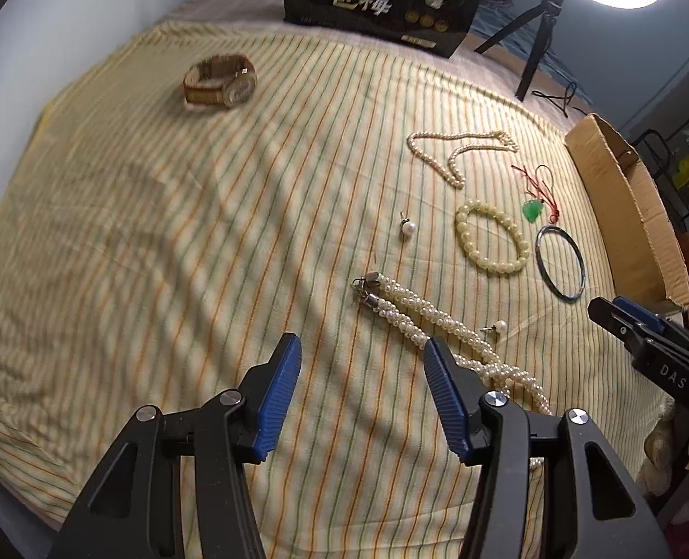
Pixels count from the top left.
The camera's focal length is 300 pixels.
Question: Depth estimate for the spot at (503,105), please. Round it.
Answer: 27cm

Question: How far does the spot at (581,290) lie from the point of view of this shot? Round it.
Answer: 20cm

Question: Which is further into the scene, the spot at (472,39) or the striped yellow cloth at (166,251)?
Answer: The spot at (472,39)

Question: Give me the range from the camera to the spot at (420,158). Round it.
Answer: 21cm

